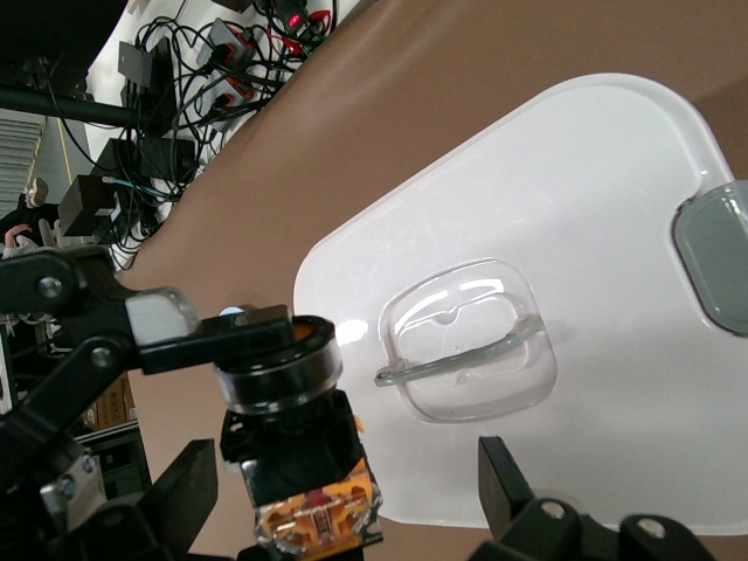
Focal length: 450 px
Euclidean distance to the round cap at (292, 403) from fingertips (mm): 57
